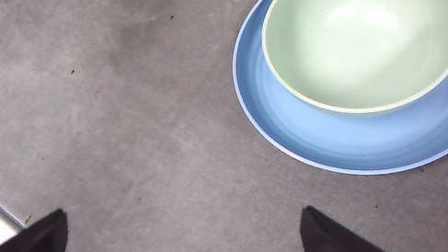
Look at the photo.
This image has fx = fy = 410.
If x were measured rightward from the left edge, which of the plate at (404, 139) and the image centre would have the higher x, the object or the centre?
The object

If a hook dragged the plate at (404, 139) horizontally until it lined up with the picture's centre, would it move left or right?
Left

